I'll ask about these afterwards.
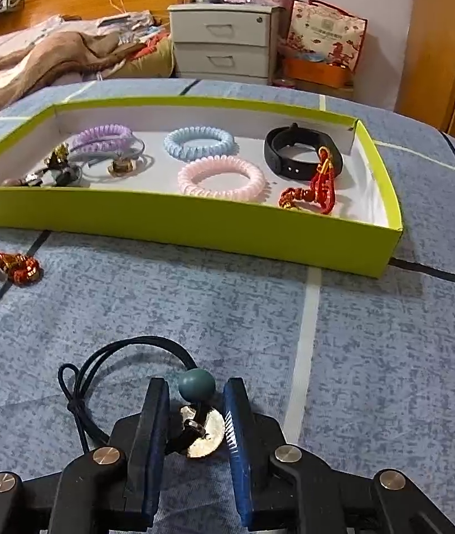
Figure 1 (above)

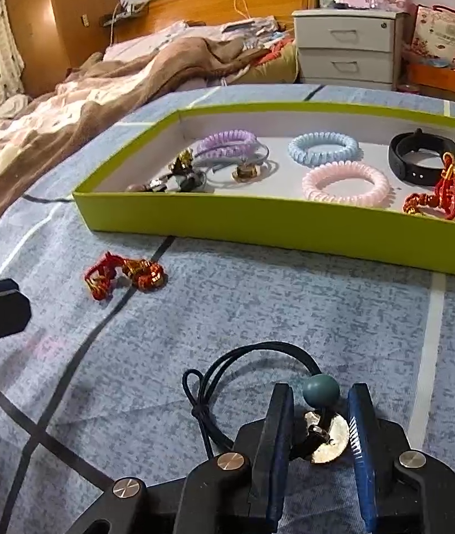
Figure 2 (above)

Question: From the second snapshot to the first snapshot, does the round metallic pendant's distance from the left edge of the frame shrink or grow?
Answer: shrink

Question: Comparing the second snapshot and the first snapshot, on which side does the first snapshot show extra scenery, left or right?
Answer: right

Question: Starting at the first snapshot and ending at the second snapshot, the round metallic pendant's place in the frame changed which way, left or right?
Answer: right

